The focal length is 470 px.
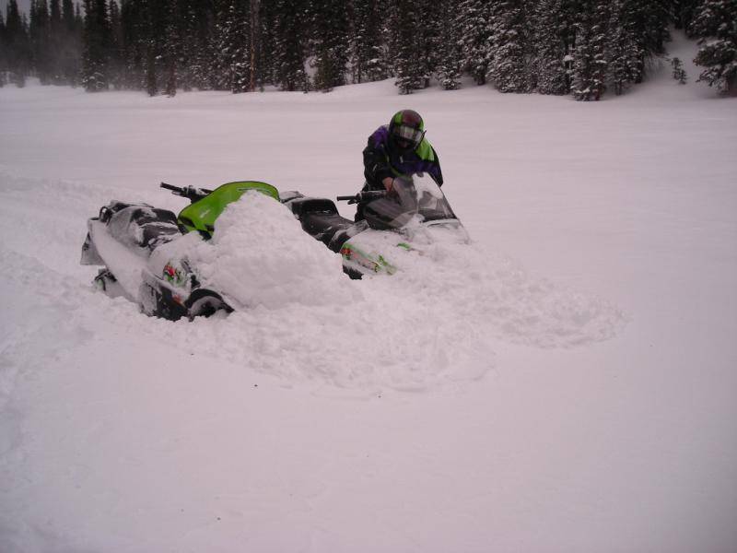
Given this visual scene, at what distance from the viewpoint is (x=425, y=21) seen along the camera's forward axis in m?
34.1

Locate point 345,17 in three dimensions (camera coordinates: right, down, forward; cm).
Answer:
(-193, -2217, 4009)

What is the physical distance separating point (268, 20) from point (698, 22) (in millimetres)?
34247

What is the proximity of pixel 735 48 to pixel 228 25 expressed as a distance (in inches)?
1503

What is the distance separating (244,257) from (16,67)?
328 ft

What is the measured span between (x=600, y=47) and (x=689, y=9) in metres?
8.25

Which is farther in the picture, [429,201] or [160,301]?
[429,201]

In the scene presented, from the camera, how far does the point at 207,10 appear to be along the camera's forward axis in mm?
50969

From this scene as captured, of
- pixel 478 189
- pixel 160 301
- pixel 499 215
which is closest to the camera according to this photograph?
pixel 160 301

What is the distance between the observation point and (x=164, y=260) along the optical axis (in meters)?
3.88

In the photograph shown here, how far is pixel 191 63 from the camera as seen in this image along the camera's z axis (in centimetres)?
5106

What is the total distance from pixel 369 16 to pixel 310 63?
27.2ft

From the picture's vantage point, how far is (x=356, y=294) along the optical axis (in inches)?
136

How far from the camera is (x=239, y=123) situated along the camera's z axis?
1980cm

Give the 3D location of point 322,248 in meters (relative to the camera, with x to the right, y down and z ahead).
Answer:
(-0.36, -0.22, 3.66)

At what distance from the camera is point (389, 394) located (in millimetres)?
2711

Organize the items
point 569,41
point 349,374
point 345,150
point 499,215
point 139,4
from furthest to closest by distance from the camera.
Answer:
point 139,4, point 569,41, point 345,150, point 499,215, point 349,374

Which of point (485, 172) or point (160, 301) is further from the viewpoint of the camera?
point (485, 172)

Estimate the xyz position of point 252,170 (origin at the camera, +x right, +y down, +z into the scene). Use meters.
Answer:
(-2.81, -2.56, 11.40)

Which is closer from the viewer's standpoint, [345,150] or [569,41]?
[345,150]

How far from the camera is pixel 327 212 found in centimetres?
598

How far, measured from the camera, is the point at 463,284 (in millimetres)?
4023

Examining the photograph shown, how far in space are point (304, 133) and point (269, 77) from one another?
2996cm
